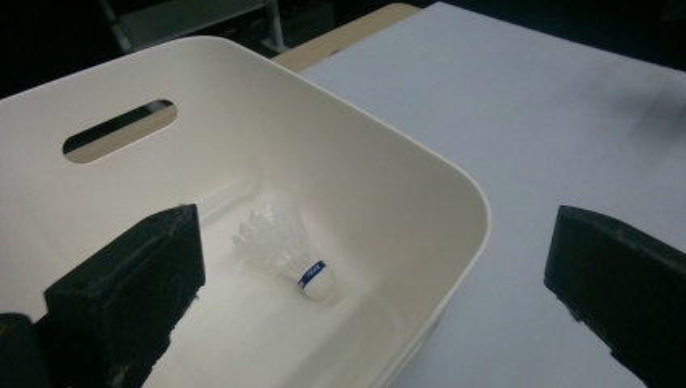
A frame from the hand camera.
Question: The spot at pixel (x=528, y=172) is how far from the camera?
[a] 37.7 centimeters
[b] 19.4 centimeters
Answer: [a] 37.7 centimeters

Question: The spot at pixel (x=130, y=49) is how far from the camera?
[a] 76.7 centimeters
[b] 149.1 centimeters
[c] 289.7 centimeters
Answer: [b] 149.1 centimeters

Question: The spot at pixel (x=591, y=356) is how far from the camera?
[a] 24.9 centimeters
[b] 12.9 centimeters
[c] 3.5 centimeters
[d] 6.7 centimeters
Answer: [a] 24.9 centimeters

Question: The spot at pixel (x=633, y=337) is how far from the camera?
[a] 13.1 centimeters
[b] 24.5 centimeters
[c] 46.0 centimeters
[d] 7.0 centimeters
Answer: [d] 7.0 centimeters

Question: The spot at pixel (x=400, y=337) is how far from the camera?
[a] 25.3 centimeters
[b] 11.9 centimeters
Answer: [a] 25.3 centimeters

